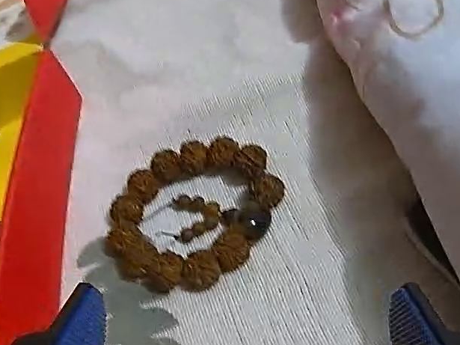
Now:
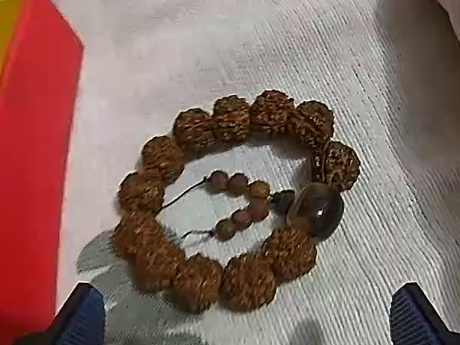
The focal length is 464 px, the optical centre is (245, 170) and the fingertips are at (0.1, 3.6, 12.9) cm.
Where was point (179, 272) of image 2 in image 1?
[153, 261]
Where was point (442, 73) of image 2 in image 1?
[349, 117]
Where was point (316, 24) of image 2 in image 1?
[258, 86]
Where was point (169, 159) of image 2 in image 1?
[147, 186]
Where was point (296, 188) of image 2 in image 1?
[238, 206]
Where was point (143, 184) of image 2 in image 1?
[128, 202]
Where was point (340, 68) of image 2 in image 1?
[274, 119]
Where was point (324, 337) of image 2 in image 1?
[256, 311]
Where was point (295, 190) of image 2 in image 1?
[238, 208]
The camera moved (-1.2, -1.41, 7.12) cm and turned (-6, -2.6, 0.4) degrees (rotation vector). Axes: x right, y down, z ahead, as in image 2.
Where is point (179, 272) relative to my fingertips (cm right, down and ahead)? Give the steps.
Match in image 1: (153, 261)
Lens distortion: small
With the camera's turn undone = (153, 261) rotated by (6, 2.6, -0.4) degrees = (176, 211)
Shift in y = 211 - 272 = -61 px
Pixels from centre = 211 - 170 = 41 px
Depth = (focal length * move down - pixels from centre * move ahead) / shift = (464 * (-1.41) - 41 * 7.12) / (-61) = (-654.24 - 291.92) / (-61) = -946.16 / (-61) = 15.5 cm
Right of the camera = (x - centre x) * depth / focal length = (179 - 245) * 15.5 / 464 = -2.2 cm
Down from the camera = (y - centre y) * depth / focal length = (272 - 170) * 15.5 / 464 = 3.4 cm
Offset = (right, down, depth) - fingertips = (-2.2, 3.4, 15.5) - (0.1, 3.6, 12.9) = (-2.3, -0.2, 2.6) cm
Between the fingers? no
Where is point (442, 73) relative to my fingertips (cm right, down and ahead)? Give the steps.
Match in image 1: (349, 117)
Lens distortion: too large to triangulate
Estimated depth: about 18.5 cm
Right of the camera: about 8.5 cm
Down from the camera: about -4.2 cm
Offset = (right, down, depth) - fingertips = (8.5, -4.2, 18.5) - (0.1, 3.6, 12.9) = (8.4, -7.8, 5.6) cm
Between the fingers? no
